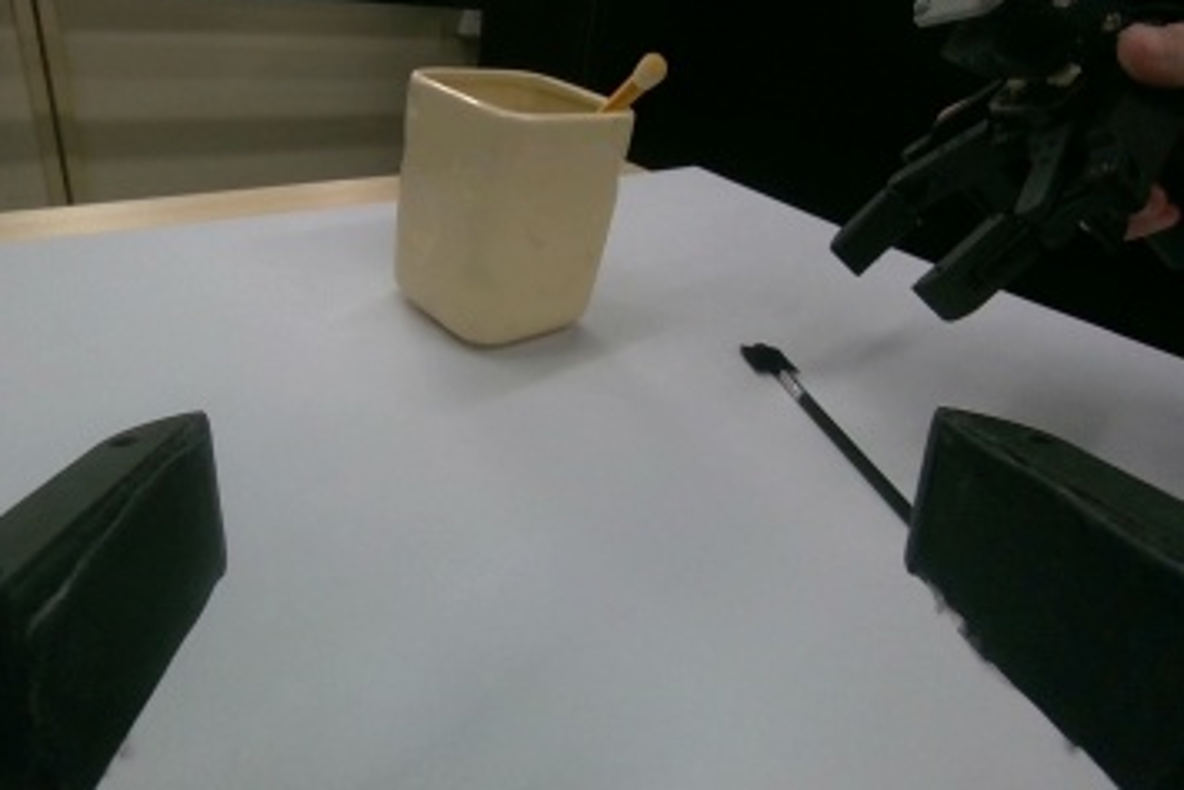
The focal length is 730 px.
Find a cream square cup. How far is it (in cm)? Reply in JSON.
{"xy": [511, 148], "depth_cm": 28.7}
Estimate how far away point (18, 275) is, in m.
0.340
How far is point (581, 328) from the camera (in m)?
0.381
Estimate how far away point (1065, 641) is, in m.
0.070
